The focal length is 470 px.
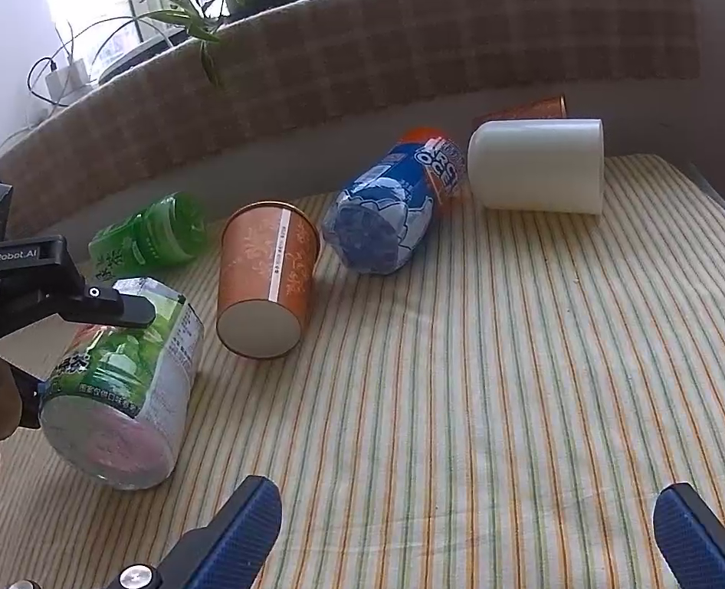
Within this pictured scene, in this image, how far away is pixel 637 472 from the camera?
16.5cm

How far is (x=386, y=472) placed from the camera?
0.205 metres

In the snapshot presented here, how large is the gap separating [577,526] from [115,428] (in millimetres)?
216

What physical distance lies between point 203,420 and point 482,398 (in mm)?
165

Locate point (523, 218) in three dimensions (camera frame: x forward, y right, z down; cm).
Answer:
(34.3, 12.0, -6.0)

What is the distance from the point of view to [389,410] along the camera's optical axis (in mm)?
234

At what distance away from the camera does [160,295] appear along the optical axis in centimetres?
26.1

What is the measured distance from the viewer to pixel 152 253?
1.353 ft

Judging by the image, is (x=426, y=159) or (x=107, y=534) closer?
(x=107, y=534)

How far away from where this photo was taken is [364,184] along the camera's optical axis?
306 mm

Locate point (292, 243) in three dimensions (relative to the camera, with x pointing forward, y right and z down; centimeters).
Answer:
(29.7, -4.5, -3.3)

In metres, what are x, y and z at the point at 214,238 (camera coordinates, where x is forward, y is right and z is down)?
(0.463, -0.151, -0.058)

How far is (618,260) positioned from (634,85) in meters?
0.254

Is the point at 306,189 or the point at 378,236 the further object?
the point at 306,189

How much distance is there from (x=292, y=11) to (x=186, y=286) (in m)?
0.277

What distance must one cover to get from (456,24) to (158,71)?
31.4 cm

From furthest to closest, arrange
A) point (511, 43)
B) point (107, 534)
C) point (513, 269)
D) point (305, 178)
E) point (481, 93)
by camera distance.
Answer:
1. point (305, 178)
2. point (481, 93)
3. point (511, 43)
4. point (513, 269)
5. point (107, 534)

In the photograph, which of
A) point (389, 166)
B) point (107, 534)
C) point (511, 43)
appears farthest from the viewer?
point (511, 43)

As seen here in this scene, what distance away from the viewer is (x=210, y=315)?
354mm

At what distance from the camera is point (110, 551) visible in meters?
0.209

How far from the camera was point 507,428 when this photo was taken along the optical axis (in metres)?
0.205

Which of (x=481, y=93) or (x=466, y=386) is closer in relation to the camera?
(x=466, y=386)

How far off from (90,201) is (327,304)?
1.420ft
